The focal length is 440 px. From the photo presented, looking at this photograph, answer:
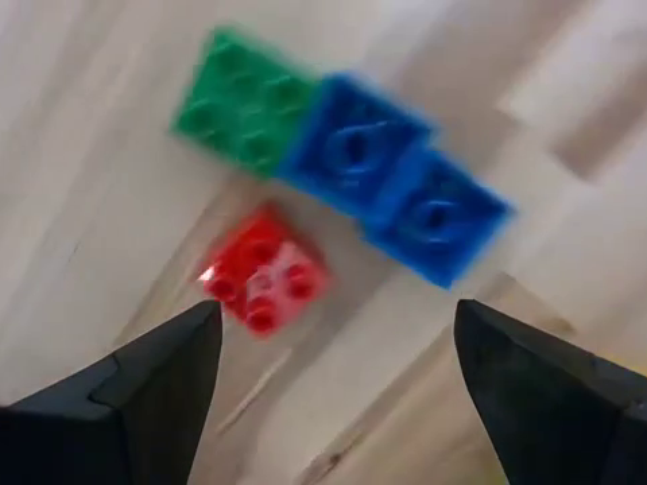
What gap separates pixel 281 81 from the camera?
0.374ft

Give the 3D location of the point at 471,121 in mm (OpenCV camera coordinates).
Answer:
(48, -40, 146)

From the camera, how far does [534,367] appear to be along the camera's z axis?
77mm

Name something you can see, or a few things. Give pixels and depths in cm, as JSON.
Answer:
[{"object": "red brick", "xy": [262, 275], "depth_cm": 13.5}, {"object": "green brick", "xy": [244, 100], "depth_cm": 11.5}]

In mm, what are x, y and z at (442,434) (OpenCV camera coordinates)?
(52, 85, 194)

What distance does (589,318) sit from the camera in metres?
0.179

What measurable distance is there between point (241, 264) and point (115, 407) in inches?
3.10

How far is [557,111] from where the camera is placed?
0.148m

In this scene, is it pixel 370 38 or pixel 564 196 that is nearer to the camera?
pixel 370 38

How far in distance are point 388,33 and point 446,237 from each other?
0.213ft

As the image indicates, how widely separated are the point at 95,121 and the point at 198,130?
43 millimetres

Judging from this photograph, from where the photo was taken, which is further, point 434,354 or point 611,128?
point 434,354

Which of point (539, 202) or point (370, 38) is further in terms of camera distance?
point (539, 202)

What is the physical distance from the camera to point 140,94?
0.133 m

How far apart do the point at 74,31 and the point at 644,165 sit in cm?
19.2

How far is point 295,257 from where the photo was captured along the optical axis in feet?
0.441

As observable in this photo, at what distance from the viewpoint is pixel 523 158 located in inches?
6.00

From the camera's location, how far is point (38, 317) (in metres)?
0.156
